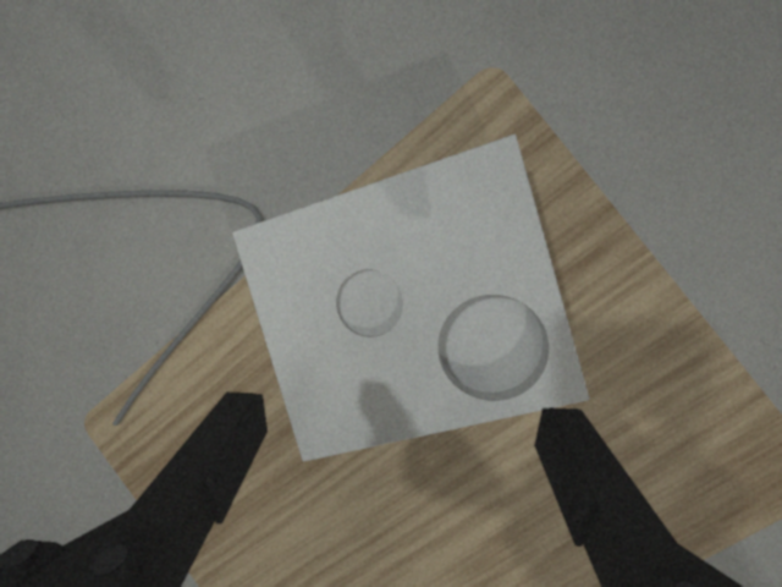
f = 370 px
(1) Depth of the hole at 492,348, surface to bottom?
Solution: about 0.011 metres
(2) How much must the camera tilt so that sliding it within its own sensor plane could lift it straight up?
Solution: about 80°
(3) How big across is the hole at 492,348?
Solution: about 0.046 metres
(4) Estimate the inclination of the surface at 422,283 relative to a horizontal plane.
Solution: about 0°
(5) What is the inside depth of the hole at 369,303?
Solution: about 0.003 metres
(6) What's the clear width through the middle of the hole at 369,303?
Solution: about 0.031 metres
